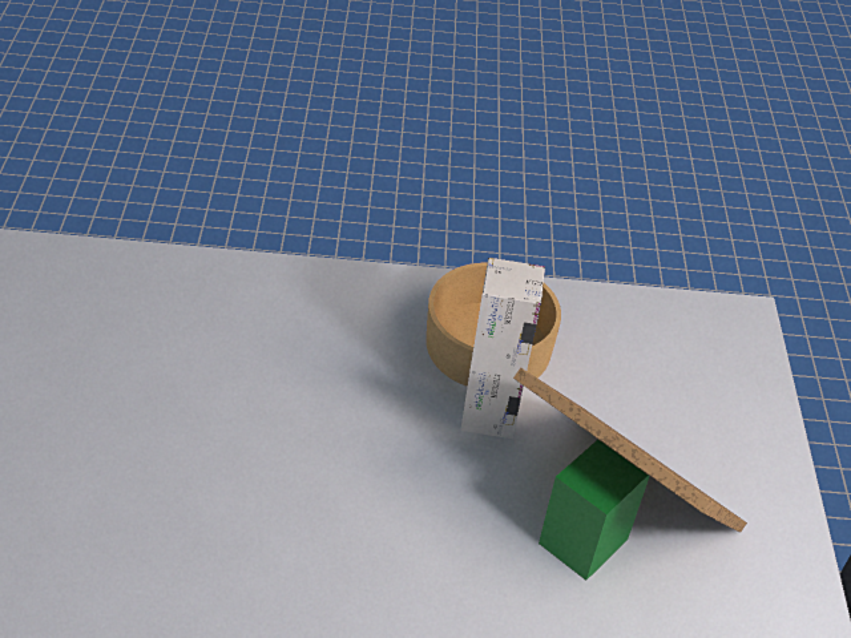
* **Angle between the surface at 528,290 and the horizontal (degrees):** 0
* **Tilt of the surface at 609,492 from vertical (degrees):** 90
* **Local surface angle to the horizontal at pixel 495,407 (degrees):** 90
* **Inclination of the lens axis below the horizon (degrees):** 44
